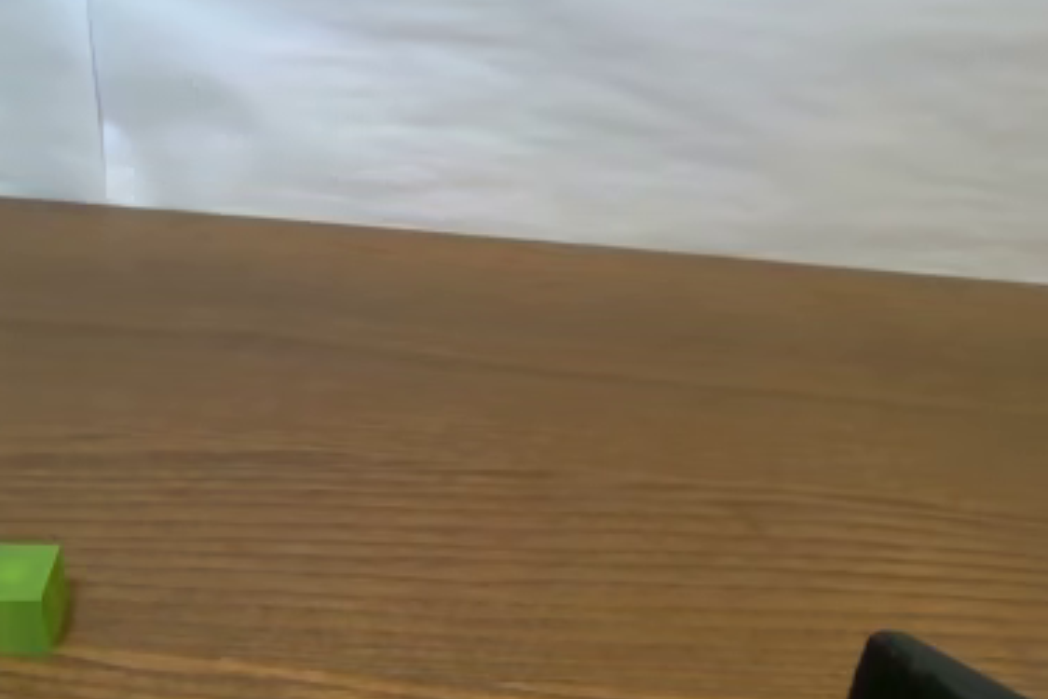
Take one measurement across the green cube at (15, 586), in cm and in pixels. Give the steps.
Real span ≈ 3.7 cm
Edges: (15, 543), (15, 652)
Span in the image = 652 − 543 = 109 px
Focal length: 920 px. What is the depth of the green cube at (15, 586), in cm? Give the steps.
Distance = focal length × real span ÷ span in the image = 920 × 3.7 ÷ 109 = 31.2 cm
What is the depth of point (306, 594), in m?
0.342
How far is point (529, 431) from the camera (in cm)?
44.1
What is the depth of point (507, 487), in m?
0.404
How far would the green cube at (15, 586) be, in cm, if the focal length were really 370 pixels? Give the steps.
Distance = focal length × real span ÷ span in the image = 370 × 3.7 ÷ 109 = 12.6 cm
